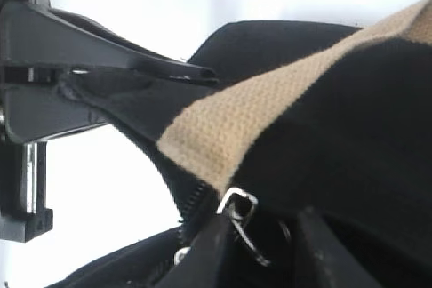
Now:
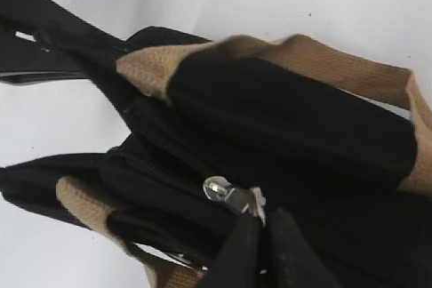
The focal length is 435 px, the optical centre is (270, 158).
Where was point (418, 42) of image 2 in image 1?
out of view
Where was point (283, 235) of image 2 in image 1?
on the gripper
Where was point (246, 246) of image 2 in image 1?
on the gripper
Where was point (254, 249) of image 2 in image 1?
on the gripper
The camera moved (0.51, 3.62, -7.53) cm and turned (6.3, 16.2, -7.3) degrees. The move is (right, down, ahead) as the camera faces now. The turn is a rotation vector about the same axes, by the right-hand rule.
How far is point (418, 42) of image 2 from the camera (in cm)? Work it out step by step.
Same point in image 1: out of view, so can't triangulate
Estimated depth ≈ 33.6 cm
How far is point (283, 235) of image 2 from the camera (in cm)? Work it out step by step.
Same point in image 1: it moves with the camera, so can't triangulate
Estimated depth ≈ 10.2 cm
